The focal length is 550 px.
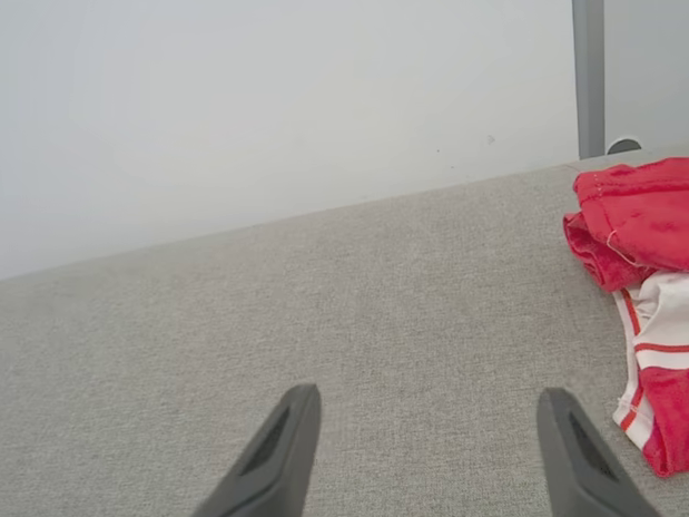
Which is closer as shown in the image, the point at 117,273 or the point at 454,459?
the point at 454,459

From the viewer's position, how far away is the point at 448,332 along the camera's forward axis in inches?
12.31

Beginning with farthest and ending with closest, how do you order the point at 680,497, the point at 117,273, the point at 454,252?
the point at 117,273 > the point at 454,252 > the point at 680,497

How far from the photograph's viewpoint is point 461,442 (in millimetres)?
251

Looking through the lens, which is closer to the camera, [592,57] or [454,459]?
[454,459]

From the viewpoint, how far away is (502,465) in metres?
0.236

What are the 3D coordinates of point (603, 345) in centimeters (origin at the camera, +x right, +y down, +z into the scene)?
(13.6, 4.6, 27.0)

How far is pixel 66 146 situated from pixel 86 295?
30.9cm

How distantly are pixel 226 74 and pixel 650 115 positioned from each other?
53.4cm

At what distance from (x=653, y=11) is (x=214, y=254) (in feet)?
1.873

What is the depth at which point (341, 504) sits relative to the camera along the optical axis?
24.8 cm

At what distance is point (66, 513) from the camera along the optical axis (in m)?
0.298

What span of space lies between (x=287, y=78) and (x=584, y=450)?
62.4 cm

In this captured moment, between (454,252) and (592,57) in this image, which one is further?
(592,57)

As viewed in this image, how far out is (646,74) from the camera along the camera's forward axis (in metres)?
0.662

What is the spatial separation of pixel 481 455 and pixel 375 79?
49.6 centimetres

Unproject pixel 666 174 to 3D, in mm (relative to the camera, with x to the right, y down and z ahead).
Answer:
(173, -46, 278)

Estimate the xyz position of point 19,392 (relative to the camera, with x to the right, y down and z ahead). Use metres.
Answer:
(-0.221, 0.093, 0.398)

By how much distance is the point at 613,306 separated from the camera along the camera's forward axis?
11.43 inches

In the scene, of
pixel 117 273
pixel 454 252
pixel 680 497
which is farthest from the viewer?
pixel 117 273

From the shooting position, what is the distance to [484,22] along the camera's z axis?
0.594 m

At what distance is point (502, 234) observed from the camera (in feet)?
1.253

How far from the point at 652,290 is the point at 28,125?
723mm
